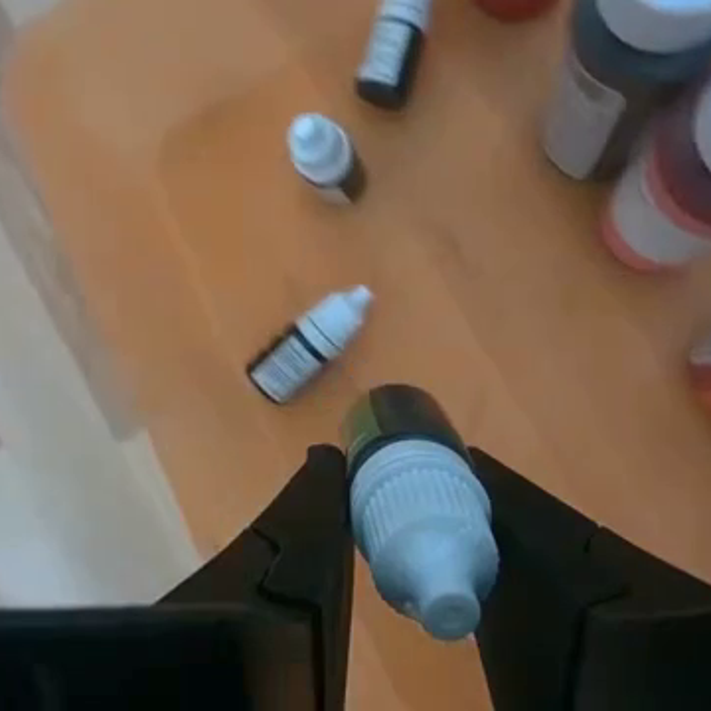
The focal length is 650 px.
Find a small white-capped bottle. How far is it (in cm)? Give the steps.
Pixel: (326, 164)
Edge pixels: (306, 179), (349, 136)
Apparent size = √((349 - 306)² + (179 - 136)²) = 61 px
Physical size ≈ 1.8 cm
Depth = focal length · physical size / apparent size = 650 · 1.8 / 61 = 19.2 cm
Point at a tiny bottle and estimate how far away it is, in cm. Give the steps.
Pixel: (287, 364)
Edge pixels: (259, 390), (368, 290)
Apparent size = √((368 - 259)² + (390 - 290)²) = 148 px
Physical size ≈ 4.8 cm
Depth = focal length · physical size / apparent size = 650 · 4.8 / 148 = 21.1 cm
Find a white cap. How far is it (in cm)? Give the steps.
Pixel: (419, 496)
Edge pixels: (409, 441), (441, 638)
Apparent size = √((441 - 409)² + (638 - 441)²) = 200 px
Physical size ≈ 2.6 cm
Depth = focal length · physical size / apparent size = 650 · 2.6 / 200 = 8.4 cm
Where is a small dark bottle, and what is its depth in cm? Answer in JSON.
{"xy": [646, 42], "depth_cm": 12.6}
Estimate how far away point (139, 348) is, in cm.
24.2
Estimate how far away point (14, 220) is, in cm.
25.4
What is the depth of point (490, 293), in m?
0.215
